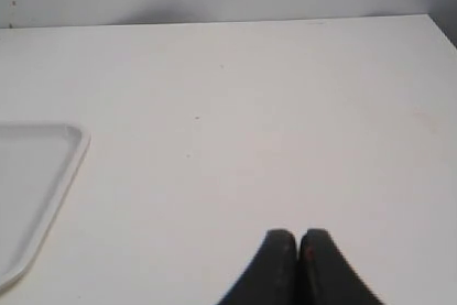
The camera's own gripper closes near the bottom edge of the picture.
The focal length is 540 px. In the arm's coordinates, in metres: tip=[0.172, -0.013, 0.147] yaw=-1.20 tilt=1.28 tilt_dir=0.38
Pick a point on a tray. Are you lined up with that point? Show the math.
Tray: at (4, 173)
Going straight down, the gripper lands: below the image
Gap right in the image ≈ -0.224 m
Gap up in the image ≈ 0.259 m
Image right, in the arm's axes = (cos(yaw), sin(yaw)) = (cos(-1.20), sin(-1.20)) = (0.362, -0.932)
Image up, in the arm's axes = (-sin(yaw), cos(yaw)) = (0.932, 0.362)
Move = gap right * image right + gap up * image up = -0.224 * (0.362, -0.932) + 0.259 * (0.932, 0.362) = (0.160, 0.303) m
Target = tip + move = (0.172, -0.013) + (0.160, 0.303) = (0.332, 0.290) m
Length of the move = sqrt(0.160^2 + 0.303^2) = 0.343 m
Lined up (within 0.02 m)? 0.343 >= 0.02, so no
